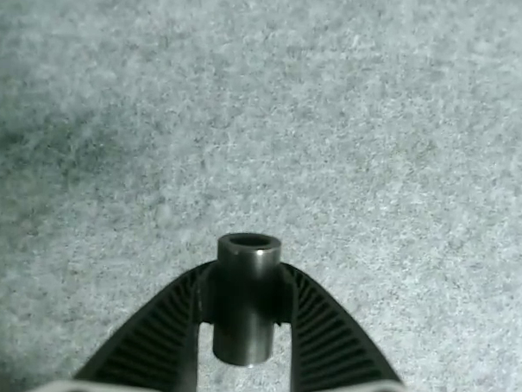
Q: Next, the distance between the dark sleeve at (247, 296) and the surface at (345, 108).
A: I get 0.145m.
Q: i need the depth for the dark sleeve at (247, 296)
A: I'd say 0.116m.
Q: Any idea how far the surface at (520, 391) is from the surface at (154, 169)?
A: I'd say 0.275m.
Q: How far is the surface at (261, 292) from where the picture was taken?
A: It's about 0.117m away.
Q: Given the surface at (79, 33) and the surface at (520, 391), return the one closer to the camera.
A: It looks like the surface at (79, 33) is nearer.
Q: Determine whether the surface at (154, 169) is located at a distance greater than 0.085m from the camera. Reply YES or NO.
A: YES
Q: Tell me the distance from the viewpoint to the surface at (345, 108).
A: I'd say 0.225m.
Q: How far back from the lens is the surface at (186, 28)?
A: About 0.206m.
